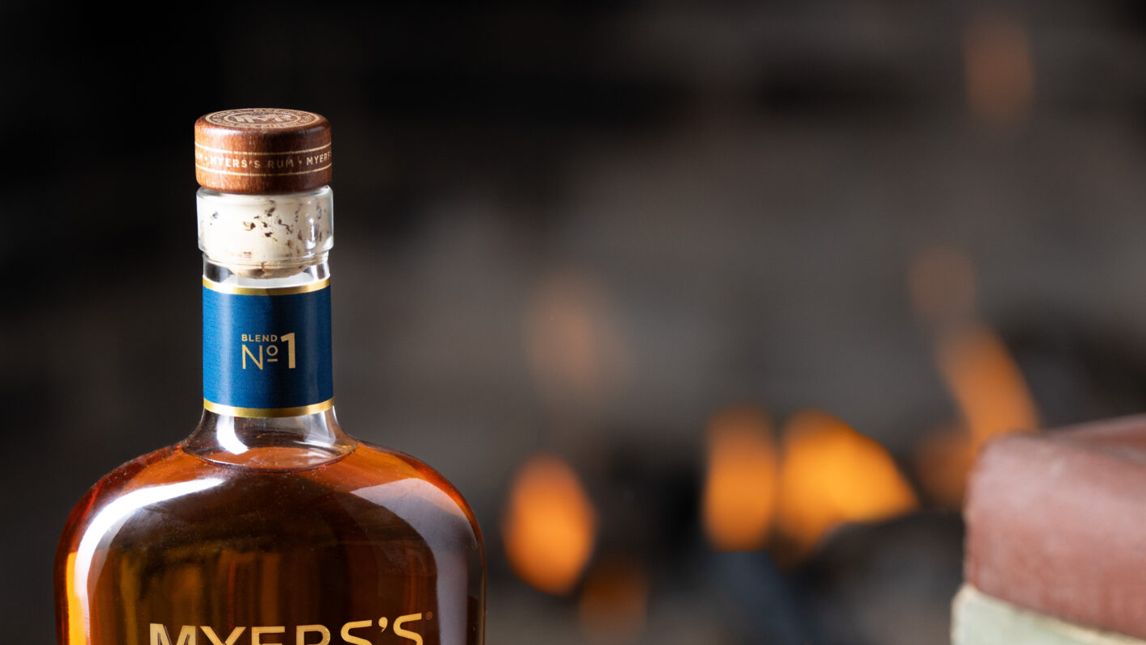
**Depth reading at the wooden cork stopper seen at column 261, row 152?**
0.940 m.

